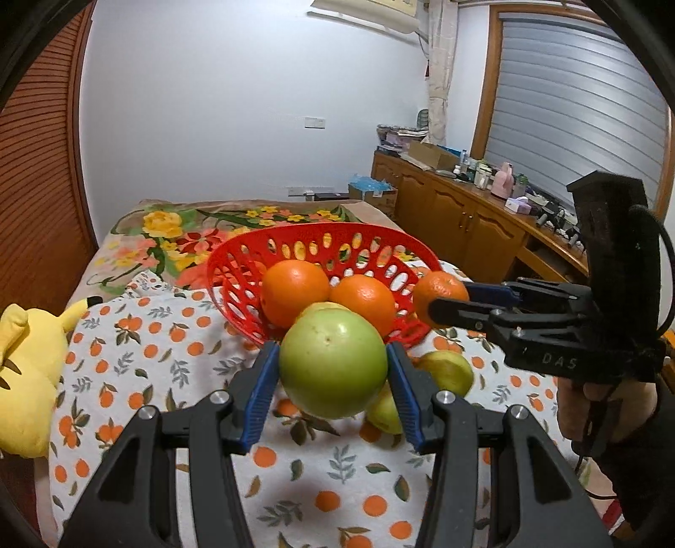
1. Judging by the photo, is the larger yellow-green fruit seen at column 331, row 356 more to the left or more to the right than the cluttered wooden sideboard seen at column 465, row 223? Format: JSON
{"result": "left"}
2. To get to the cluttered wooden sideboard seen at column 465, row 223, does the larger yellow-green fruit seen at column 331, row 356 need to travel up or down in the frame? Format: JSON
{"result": "up"}
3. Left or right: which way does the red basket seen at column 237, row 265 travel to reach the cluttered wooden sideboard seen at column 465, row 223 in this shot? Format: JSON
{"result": "right"}
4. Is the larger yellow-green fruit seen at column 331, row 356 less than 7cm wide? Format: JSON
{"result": true}
